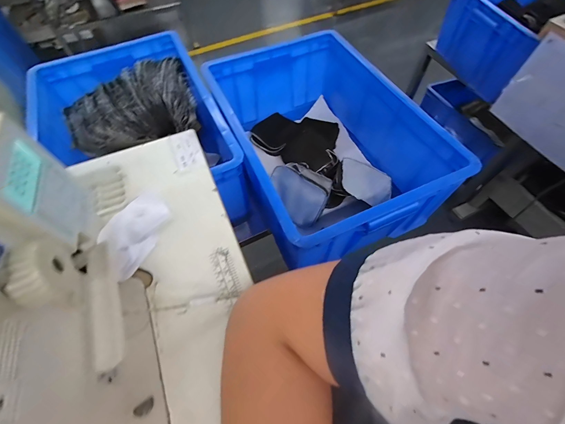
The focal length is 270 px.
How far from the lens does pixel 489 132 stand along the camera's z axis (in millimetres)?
1049

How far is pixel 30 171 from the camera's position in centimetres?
21.2

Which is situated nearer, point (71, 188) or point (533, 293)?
point (533, 293)

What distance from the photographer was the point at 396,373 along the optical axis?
15.0cm

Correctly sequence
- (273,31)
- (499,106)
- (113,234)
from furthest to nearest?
(273,31) → (499,106) → (113,234)

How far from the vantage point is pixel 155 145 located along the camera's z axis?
1.331 ft

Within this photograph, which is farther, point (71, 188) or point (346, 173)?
point (346, 173)

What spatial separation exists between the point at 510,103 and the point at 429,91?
0.49 meters

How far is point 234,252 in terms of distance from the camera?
320 mm

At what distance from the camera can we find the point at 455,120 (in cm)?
107.6

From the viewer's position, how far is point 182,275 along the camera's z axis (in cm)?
30.7

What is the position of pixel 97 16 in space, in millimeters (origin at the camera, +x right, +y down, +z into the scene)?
(-1320, -1398, 1926)

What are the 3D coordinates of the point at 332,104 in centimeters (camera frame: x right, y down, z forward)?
(14.3, -31.1, 78.1)

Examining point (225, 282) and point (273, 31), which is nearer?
point (225, 282)

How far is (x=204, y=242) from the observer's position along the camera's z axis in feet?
1.07

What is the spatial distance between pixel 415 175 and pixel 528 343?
51.7 centimetres

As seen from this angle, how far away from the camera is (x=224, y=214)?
34.5 centimetres

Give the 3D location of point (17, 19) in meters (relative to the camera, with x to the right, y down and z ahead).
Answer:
(-1.750, -1.270, 1.774)

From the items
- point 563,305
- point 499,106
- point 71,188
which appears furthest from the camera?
point 499,106

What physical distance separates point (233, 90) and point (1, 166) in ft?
1.91

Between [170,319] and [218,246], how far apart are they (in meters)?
0.09

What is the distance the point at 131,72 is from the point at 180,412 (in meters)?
0.72

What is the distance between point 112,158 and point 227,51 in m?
1.77
